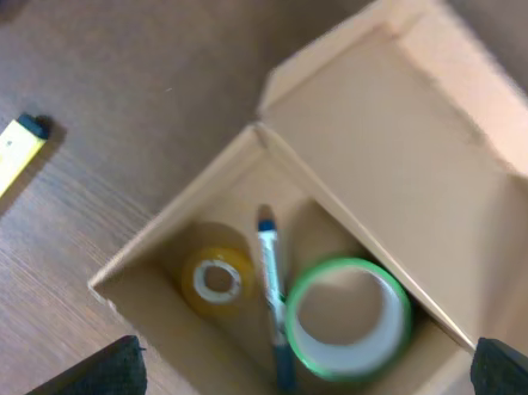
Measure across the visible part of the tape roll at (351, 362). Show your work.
Actual size ≈ 9.3 cm
Edges: (348, 258), (348, 380)
Size in the image = 380 - 258 = 122 px
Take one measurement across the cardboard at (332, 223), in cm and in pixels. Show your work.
Actual size ≈ 19.8 cm
Edges: (249, 125), (460, 375)
Size in the image = √((460 - 249)² + (375 - 125)²) = 327 px
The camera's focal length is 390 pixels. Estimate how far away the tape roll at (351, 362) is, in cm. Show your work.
Distance from the camera = focal length × actual size / size in the image = 390 × 9.3 / 122 = 29.7 cm
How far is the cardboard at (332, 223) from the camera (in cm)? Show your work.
Distance from the camera = focal length × actual size / size in the image = 390 × 19.8 / 327 = 23.6 cm
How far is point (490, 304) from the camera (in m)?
0.249
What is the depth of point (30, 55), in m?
0.307
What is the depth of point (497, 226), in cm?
27.5
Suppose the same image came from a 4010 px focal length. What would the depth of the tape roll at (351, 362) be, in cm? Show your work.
Distance from the camera = focal length × actual size / size in the image = 4010 × 9.3 / 122 = 305.7 cm
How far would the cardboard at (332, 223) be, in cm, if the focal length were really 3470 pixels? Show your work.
Distance from the camera = focal length × actual size / size in the image = 3470 × 19.8 / 327 = 210.1 cm
